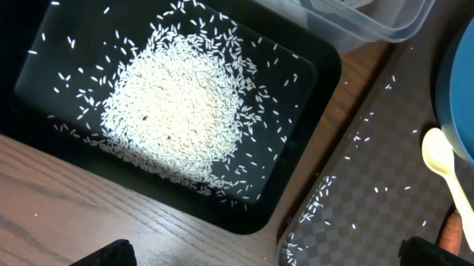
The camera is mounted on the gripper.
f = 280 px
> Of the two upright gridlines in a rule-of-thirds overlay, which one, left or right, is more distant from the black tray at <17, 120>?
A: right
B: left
A
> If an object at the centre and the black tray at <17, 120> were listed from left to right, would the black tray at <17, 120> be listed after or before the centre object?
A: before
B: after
A
